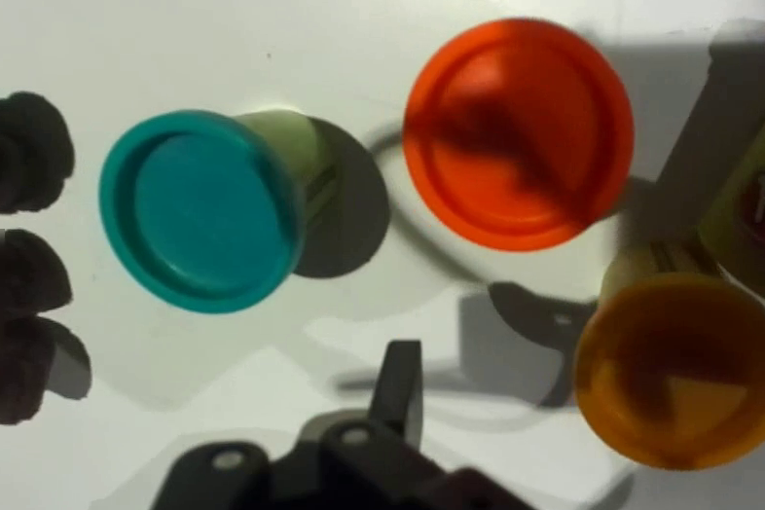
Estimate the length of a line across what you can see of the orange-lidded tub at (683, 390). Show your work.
True size ≈ 5.1 cm
Edge pixels: (599, 437), (747, 293)
Size in pixels = √((747 - 599)² + (437 - 293)²) = 206 px
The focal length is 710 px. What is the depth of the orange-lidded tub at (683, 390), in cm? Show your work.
Distance from the camera = focal length · true size / size in pixels = 710 · 5.1 / 206 = 17.6 cm
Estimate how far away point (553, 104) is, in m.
0.156
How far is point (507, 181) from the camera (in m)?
0.162
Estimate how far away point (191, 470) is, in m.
0.105
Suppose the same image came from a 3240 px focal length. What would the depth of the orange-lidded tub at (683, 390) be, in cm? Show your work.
Distance from the camera = focal length · true size / size in pixels = 3240 · 5.1 / 206 = 80.2 cm
